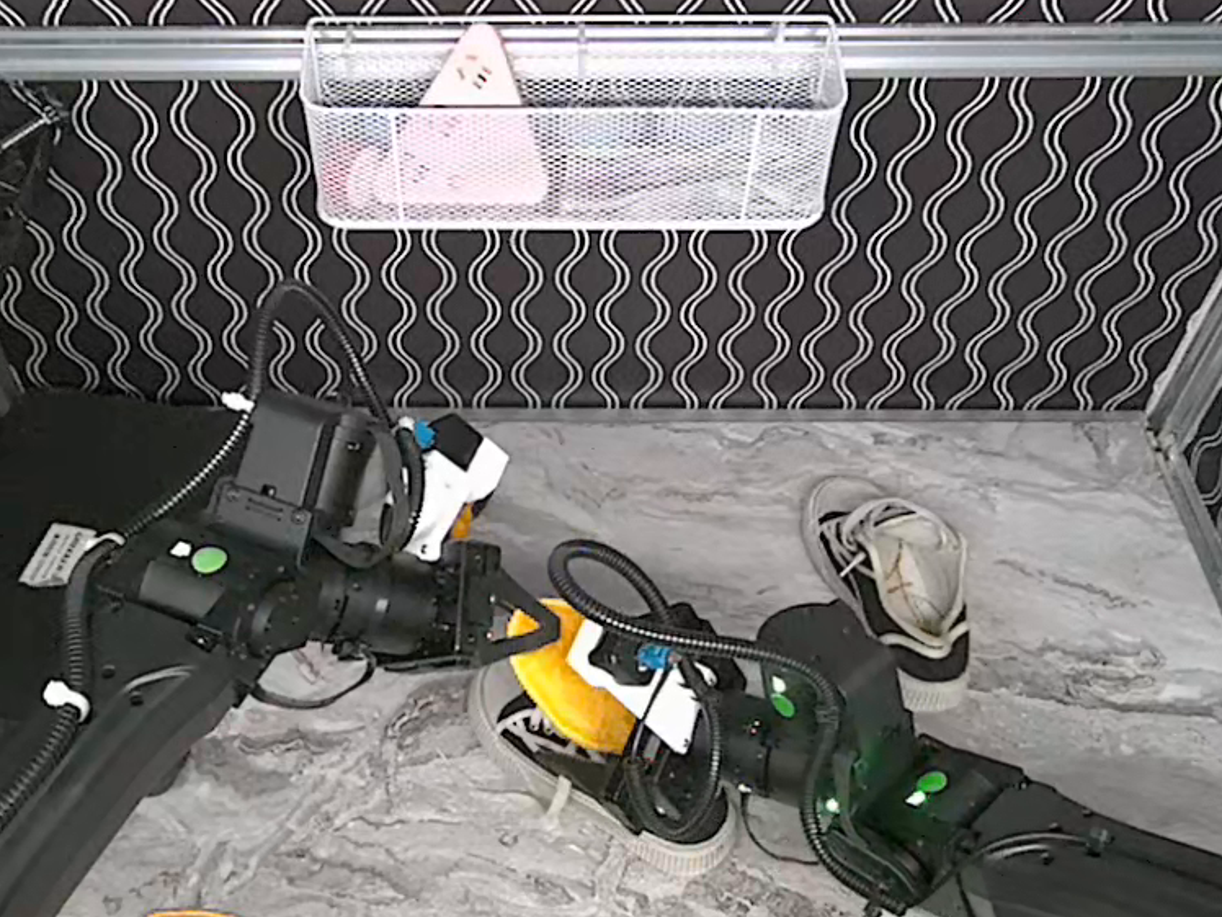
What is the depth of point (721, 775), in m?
0.700
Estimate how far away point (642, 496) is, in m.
1.170
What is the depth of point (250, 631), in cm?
55.6
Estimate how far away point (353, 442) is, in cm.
62.1
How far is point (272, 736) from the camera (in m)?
0.997
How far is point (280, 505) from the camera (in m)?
0.602
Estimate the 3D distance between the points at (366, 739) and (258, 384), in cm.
45.7
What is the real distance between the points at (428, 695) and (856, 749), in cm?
47.3
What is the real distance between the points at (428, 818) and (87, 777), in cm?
50.0
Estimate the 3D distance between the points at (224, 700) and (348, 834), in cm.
42.9
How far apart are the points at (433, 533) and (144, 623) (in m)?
0.195
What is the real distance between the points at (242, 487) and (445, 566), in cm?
12.3
